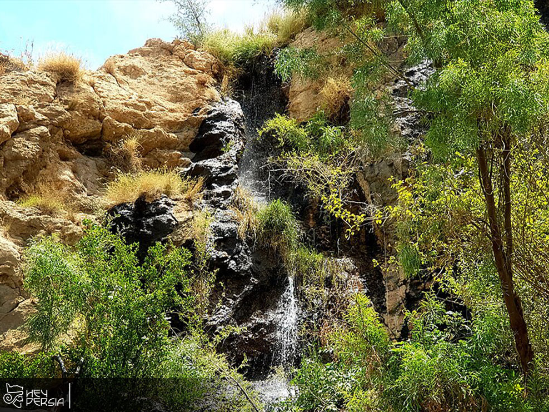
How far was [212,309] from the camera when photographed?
6909mm

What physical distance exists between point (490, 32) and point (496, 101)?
540 millimetres

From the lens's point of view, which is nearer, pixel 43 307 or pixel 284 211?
pixel 43 307

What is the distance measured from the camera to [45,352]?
16.9 ft

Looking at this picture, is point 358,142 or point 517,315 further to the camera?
point 358,142

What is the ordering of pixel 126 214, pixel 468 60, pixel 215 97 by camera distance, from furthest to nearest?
pixel 215 97
pixel 126 214
pixel 468 60

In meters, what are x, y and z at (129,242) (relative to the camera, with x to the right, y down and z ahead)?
(-2.14, 0.54, 7.26)

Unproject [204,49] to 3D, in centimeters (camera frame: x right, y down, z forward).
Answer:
(-156, -350, 1101)

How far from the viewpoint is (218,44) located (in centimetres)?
1112

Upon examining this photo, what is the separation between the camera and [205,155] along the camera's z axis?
8.95m

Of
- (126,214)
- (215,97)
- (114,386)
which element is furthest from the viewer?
(215,97)

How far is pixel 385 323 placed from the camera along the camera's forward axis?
694 centimetres

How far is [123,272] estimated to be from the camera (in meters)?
5.37

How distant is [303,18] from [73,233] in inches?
284

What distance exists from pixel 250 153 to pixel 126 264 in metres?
4.91

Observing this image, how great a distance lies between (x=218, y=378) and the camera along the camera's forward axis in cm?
547

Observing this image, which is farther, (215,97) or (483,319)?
(215,97)

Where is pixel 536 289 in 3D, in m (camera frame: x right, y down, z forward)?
(2.51, 0.80, 4.71)

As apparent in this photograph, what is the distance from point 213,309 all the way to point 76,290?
92.9 inches

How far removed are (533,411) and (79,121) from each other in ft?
24.8

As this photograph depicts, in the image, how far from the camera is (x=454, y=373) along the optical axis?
4.09 meters

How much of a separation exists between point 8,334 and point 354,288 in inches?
181

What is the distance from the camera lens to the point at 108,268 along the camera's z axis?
5221 millimetres
